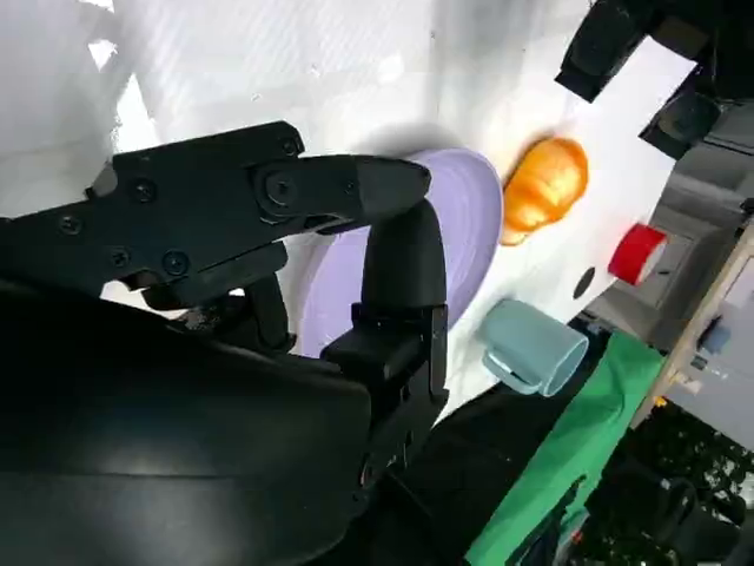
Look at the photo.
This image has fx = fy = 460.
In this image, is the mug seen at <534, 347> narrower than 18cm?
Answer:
Yes.
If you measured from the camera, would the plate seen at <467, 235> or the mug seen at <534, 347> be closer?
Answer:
The plate.
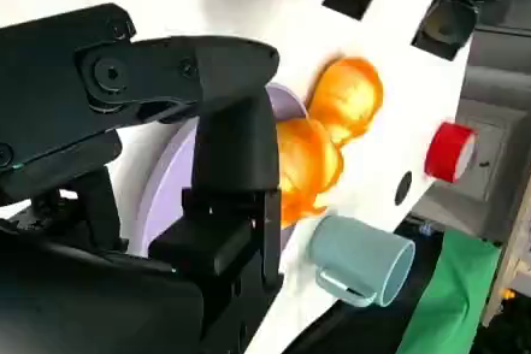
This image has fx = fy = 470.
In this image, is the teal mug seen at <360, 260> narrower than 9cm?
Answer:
No.
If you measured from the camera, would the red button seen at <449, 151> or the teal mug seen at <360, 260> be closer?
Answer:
The teal mug.
